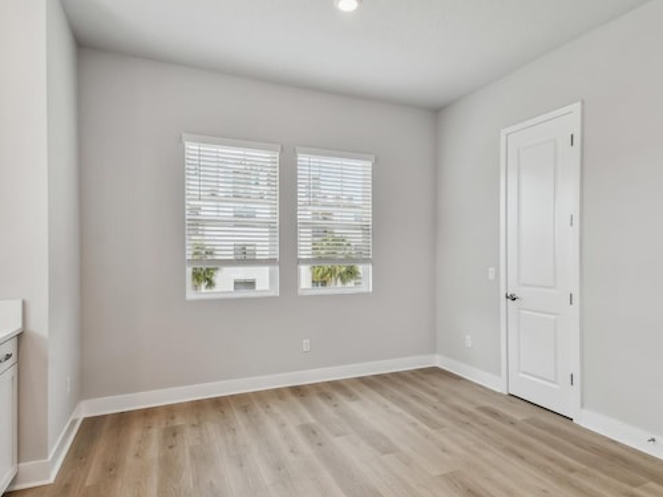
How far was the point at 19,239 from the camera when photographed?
218 centimetres

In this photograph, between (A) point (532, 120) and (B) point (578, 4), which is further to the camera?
(A) point (532, 120)

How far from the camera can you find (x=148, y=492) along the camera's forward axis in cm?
216

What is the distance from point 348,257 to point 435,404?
1.67m

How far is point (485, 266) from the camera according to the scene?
158 inches

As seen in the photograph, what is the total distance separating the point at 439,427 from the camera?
3046 mm

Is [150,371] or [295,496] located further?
[150,371]

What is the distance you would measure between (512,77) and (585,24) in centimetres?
79

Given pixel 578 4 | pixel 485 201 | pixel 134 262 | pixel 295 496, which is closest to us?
pixel 295 496

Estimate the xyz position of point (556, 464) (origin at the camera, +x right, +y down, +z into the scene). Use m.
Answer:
(1.43, 1.38, 2.52)

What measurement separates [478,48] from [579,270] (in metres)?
1.98

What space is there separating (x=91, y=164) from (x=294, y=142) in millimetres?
1822

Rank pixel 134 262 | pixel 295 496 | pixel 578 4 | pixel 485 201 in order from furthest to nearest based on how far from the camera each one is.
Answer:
1. pixel 485 201
2. pixel 134 262
3. pixel 578 4
4. pixel 295 496

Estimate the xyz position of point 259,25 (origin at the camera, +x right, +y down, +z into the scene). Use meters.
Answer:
(-0.54, -1.66, 2.90)

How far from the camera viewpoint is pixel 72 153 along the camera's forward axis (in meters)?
2.91

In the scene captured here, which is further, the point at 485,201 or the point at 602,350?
the point at 485,201

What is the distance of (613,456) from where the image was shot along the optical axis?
263 cm

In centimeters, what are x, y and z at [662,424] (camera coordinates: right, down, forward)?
(217, 116, 262)

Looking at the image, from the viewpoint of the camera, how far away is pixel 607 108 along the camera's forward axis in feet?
9.63

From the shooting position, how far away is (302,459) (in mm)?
2553

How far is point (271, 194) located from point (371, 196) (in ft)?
3.80

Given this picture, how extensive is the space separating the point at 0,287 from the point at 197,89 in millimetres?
2276

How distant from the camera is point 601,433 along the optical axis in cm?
294
